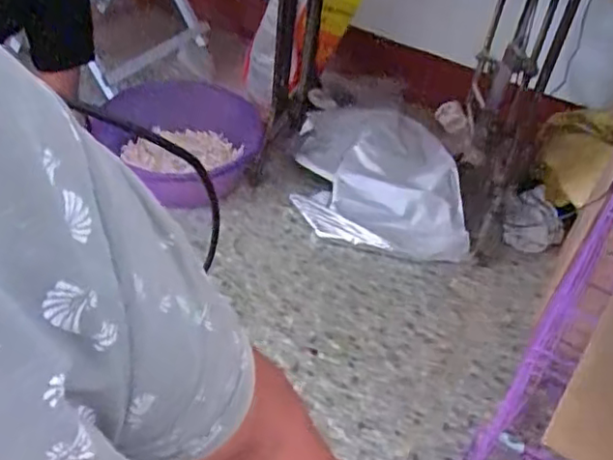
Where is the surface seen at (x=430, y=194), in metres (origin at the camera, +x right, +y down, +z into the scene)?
(0.256, -0.073, 1.322)

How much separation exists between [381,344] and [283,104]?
604 millimetres

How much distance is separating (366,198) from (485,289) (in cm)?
29.7

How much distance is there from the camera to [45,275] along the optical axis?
0.615 ft

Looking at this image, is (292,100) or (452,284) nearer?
(452,284)

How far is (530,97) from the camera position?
1371 millimetres

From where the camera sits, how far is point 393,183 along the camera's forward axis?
1337mm

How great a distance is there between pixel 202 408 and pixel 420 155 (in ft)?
3.752

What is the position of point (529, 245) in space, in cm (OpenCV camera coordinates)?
(45.1, 3.2, 129.8)

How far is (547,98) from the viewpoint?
1353 mm

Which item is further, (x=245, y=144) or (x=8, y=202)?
(x=245, y=144)

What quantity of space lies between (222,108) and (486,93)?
645 mm

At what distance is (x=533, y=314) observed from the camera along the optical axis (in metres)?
1.213

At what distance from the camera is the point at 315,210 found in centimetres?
132.3

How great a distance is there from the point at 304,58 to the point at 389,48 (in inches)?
8.40

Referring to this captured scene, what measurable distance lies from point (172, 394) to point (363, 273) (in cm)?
101.7

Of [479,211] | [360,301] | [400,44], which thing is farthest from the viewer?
[400,44]

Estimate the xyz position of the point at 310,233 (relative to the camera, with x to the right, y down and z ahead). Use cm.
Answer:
(0.9, 0.7, 130.6)

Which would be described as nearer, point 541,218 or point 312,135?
point 541,218

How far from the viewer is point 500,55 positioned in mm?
1093

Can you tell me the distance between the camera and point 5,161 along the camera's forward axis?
0.187 m

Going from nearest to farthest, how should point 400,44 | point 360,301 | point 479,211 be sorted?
point 360,301
point 479,211
point 400,44

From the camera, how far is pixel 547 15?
1031 millimetres
